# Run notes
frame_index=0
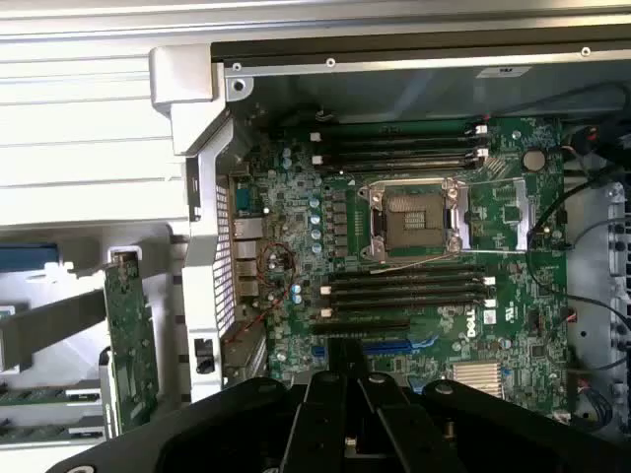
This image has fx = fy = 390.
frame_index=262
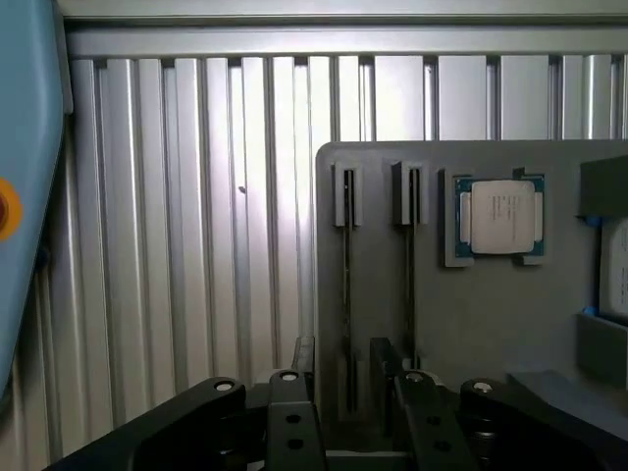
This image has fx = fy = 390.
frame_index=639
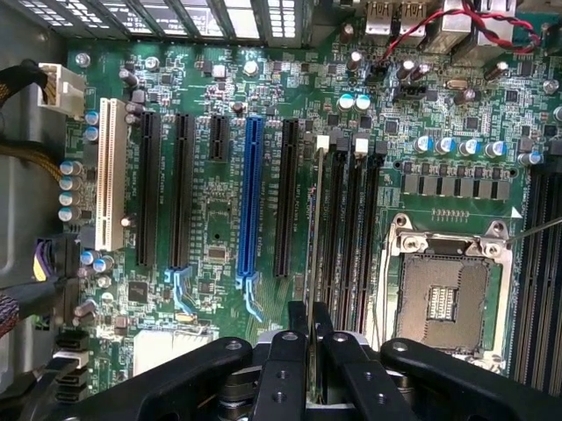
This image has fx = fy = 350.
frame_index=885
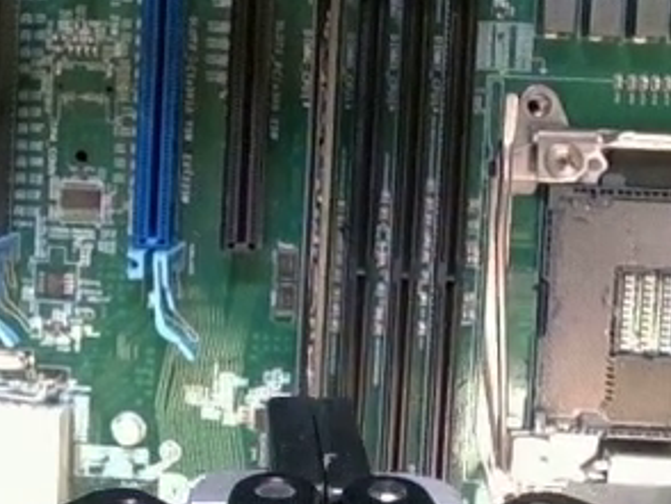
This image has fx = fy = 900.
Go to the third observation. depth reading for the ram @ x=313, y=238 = 7.9 inches
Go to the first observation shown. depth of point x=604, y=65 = 8.7 inches
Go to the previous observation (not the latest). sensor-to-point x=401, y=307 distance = 8.0 inches
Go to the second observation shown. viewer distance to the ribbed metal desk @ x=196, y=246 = 9.4 inches
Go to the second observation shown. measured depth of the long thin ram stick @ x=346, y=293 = 9.1 inches
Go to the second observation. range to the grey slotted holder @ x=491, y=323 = 9.4 inches
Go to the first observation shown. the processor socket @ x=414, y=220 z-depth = 14.1 inches
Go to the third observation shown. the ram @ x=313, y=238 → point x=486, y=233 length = 4.0 inches
